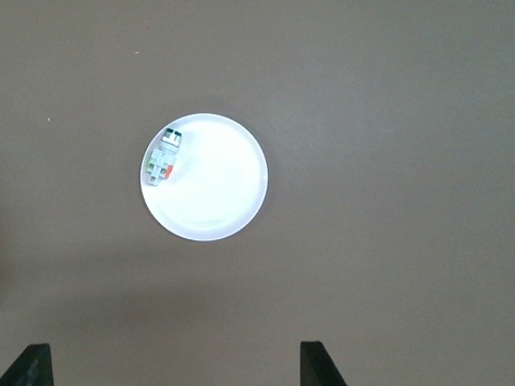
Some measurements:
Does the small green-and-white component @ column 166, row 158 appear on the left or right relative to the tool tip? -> left
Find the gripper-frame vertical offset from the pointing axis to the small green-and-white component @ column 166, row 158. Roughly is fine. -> up by 6cm
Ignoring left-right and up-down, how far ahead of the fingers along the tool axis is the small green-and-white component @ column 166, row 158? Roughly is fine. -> 44cm
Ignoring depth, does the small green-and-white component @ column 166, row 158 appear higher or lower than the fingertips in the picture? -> higher
